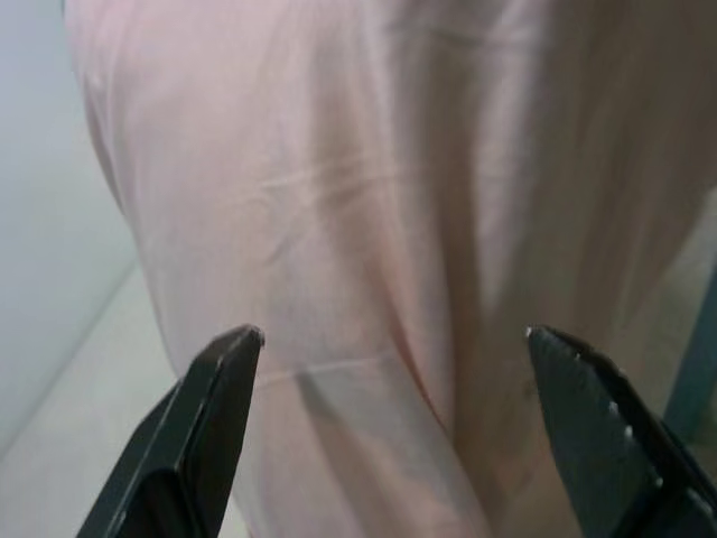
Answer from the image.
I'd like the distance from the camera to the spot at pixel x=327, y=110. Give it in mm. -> 111
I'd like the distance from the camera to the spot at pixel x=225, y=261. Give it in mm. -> 142
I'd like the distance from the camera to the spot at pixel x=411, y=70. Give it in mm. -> 103
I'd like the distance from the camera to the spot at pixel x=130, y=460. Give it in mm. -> 66
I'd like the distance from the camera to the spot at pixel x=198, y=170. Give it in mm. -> 144
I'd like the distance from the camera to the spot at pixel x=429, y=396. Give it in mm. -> 120
